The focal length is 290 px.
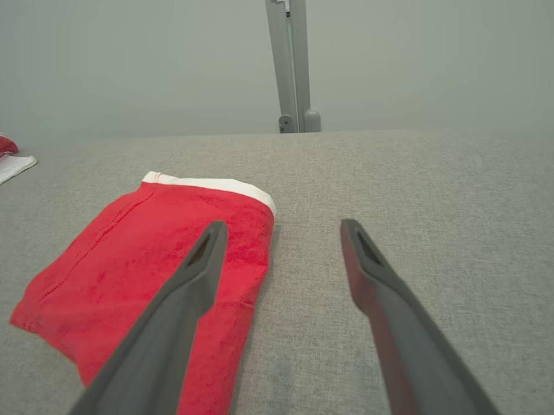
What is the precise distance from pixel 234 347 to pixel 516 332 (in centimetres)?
17.9

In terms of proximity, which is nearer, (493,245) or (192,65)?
(493,245)

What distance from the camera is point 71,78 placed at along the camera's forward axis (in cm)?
70.6

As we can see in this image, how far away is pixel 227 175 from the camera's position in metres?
0.326

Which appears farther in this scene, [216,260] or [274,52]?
[274,52]

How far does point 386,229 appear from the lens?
0.244 m

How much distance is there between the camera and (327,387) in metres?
0.169

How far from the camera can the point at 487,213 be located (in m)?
0.246

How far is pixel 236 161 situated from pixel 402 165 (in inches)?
7.46

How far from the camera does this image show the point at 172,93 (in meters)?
0.699

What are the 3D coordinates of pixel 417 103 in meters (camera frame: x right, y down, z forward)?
(0.315, -0.234, 0.637)

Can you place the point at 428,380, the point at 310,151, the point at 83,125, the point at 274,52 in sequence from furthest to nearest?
the point at 83,125 > the point at 274,52 > the point at 310,151 > the point at 428,380

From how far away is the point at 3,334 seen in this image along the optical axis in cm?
21.8

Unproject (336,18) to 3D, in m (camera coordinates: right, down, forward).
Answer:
(0.115, -0.369, 0.546)

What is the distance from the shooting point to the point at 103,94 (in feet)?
2.389

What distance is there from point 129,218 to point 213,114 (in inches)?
21.85

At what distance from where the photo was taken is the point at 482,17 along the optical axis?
504 mm

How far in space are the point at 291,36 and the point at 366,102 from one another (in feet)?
0.724

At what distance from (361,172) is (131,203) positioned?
227mm

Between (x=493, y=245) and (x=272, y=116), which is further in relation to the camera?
(x=272, y=116)

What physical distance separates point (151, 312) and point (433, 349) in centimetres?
6.5

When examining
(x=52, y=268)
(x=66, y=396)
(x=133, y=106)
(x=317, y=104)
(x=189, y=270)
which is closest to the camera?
(x=189, y=270)

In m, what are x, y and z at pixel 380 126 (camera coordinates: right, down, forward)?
(0.249, -0.196, 0.689)
